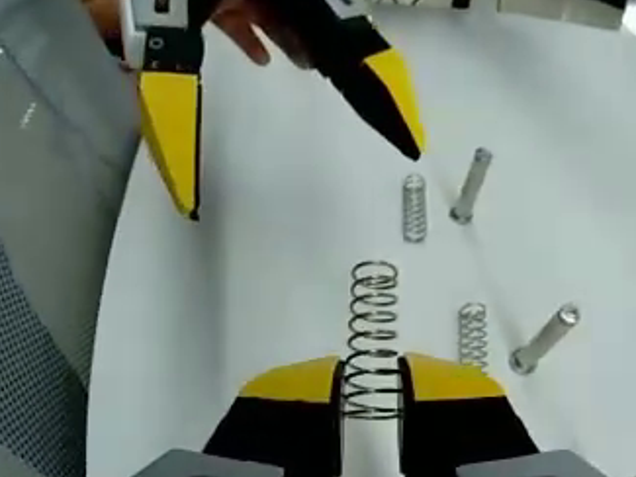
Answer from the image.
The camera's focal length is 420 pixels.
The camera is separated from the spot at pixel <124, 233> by 259 mm.
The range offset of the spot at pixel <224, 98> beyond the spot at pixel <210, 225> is 98 mm.
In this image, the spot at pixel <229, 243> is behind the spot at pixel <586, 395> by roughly 69 mm.
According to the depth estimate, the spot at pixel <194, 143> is 132 mm from the camera.
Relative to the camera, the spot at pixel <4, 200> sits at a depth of 200 mm.
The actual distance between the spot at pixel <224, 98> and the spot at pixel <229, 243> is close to 172 mm.
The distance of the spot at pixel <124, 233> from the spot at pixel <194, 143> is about 158 mm.
